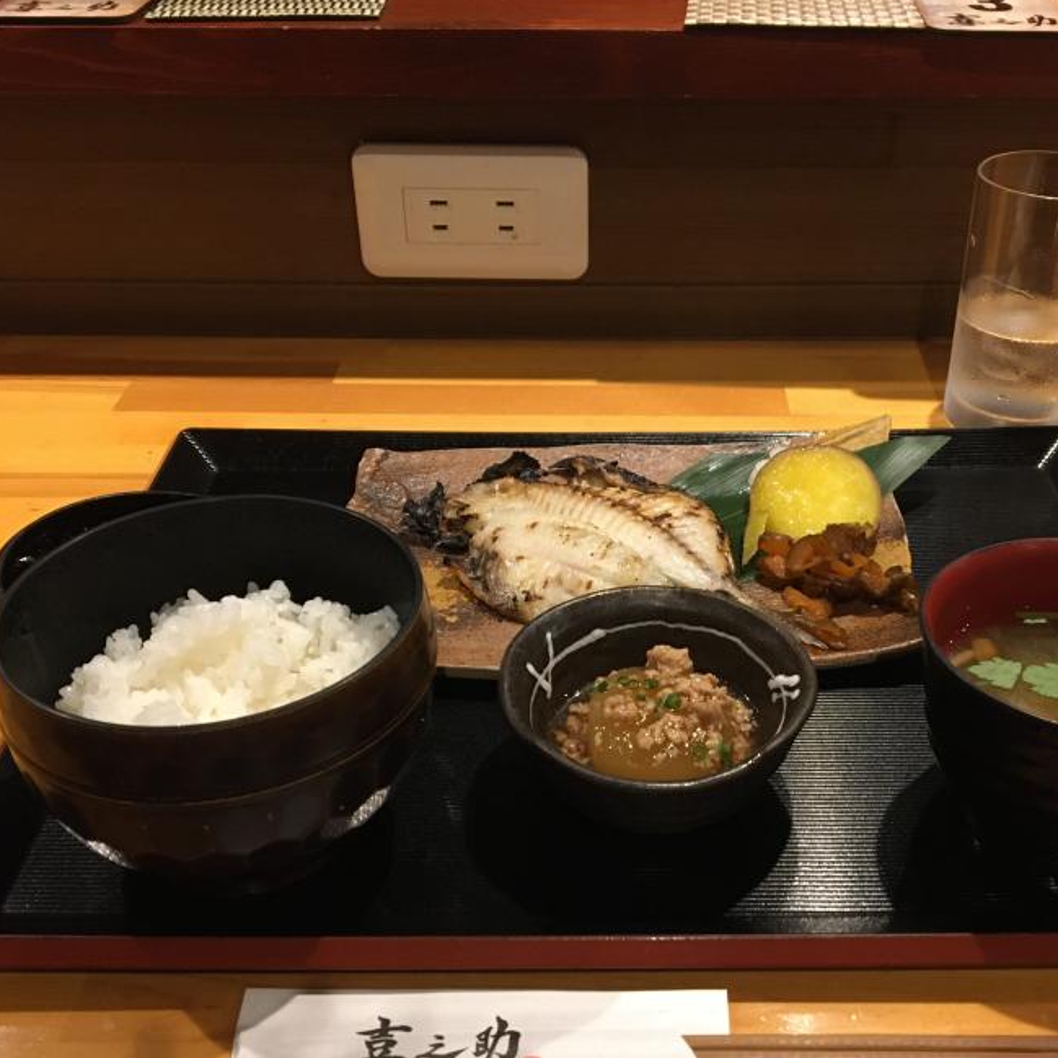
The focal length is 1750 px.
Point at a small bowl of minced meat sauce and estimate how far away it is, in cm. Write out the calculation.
Position in the image: (657, 705)
Edges: (501, 698), (811, 708)
Size in pixels = √((811 - 501)² + (708 - 698)²) = 310 px
Real size ≈ 9.7 cm
Distance = focal length × real size / size in pixels = 1750 × 9.7 / 310 = 54.8 cm
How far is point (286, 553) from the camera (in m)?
0.558
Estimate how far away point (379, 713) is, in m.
0.483
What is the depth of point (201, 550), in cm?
55.6
